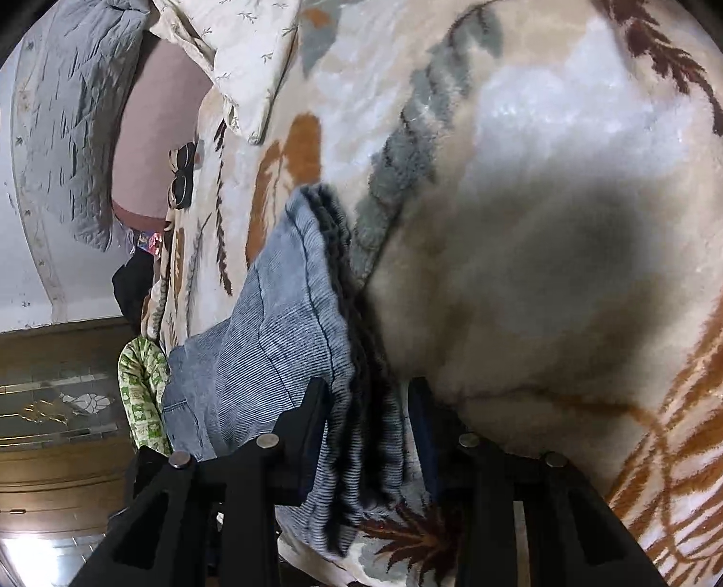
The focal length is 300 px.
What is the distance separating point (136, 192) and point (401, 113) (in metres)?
0.634

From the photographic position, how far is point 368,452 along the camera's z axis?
0.124 meters

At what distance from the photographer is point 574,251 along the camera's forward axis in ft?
0.235

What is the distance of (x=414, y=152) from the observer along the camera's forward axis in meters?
0.115

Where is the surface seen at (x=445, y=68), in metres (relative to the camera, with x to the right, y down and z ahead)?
(0.036, -0.101, 0.099)

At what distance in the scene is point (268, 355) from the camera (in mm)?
137

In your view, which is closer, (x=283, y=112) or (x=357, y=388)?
(x=357, y=388)

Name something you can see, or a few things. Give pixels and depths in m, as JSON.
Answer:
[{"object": "blanket", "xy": [559, 173], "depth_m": 0.073}, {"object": "pants", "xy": [281, 326], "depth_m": 0.134}, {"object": "green patterned cloth", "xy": [142, 393], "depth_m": 0.574}]

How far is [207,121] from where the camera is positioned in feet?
1.115

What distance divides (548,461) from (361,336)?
3.75 inches

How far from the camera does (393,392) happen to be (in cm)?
12.8

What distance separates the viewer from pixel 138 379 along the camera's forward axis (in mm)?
588

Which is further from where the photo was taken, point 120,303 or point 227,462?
point 120,303

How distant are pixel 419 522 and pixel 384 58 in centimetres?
25.4

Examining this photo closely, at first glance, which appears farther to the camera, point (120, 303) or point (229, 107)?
point (120, 303)

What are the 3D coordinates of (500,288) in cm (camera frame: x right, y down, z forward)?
(4.7, -0.2, 9.3)

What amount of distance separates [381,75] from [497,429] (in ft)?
0.582

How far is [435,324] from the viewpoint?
115 mm
